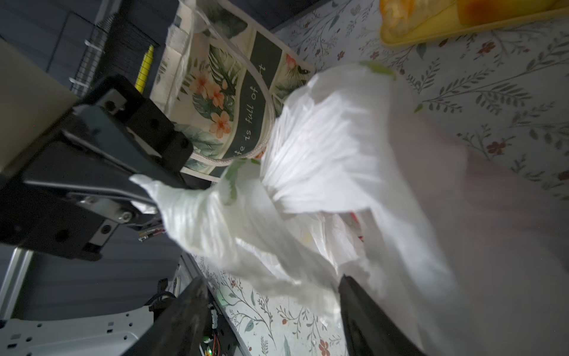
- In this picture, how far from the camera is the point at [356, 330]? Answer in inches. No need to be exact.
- Maybe 3 inches.
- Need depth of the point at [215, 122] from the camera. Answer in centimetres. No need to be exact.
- The depth is 32 centimetres.
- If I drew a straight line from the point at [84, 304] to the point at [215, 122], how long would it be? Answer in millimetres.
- They're about 667 millimetres apart.
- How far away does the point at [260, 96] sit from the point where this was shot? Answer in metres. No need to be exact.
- Around 0.38 metres.
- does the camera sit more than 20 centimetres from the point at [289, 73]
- yes
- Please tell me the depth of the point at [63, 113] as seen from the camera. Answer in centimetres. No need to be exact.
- 11 centimetres from the camera.
